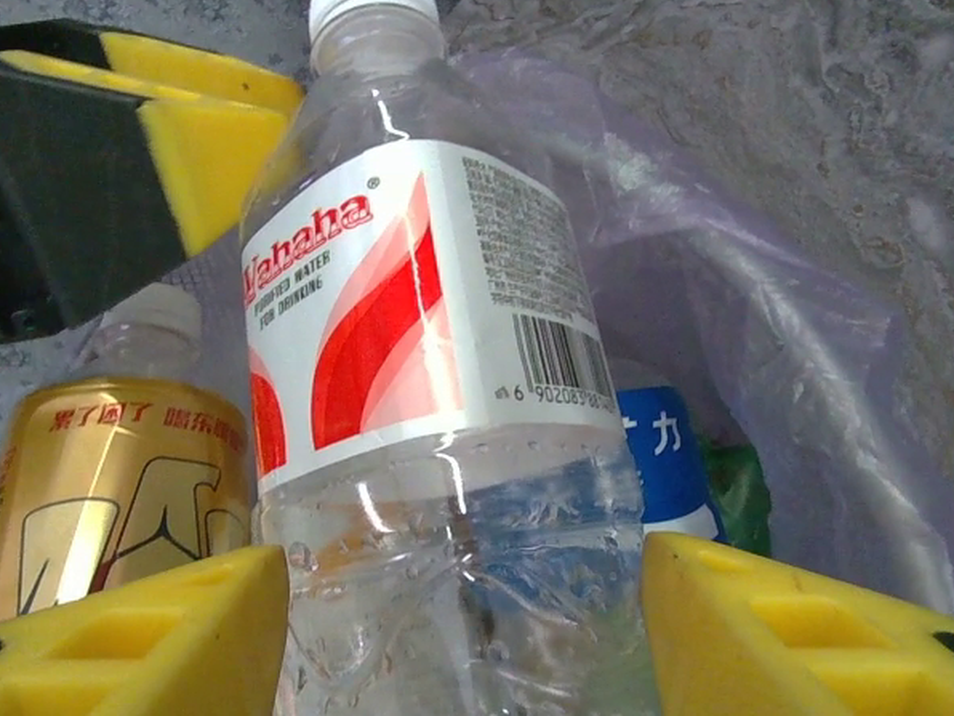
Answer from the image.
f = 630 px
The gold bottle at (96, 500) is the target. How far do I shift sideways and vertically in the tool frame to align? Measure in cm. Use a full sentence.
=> The gripper should go 8.8 cm to the left and 2.9 cm down.
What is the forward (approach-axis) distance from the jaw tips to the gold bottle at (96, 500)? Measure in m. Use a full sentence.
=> The gold bottle at (96, 500) lies ahead of the gripper tips, along the gripper axis, by 0.049 m.
